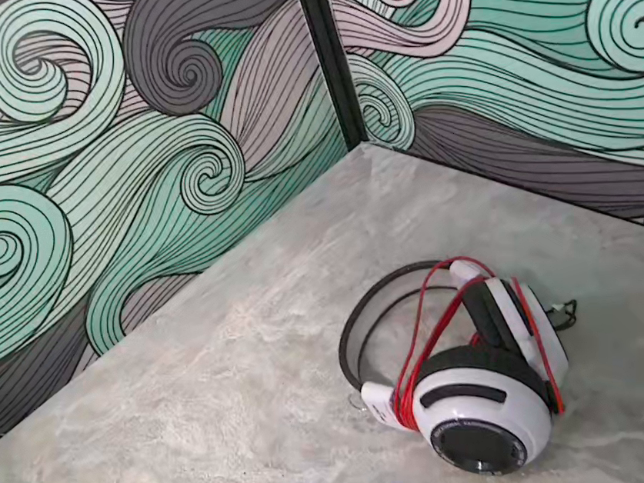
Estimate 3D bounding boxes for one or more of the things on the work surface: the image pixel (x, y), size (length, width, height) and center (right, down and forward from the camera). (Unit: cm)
1. white headphones: [488, 404]; [24.8, 16.2, 9.9]; [9.6, 8.2, 49.2] cm

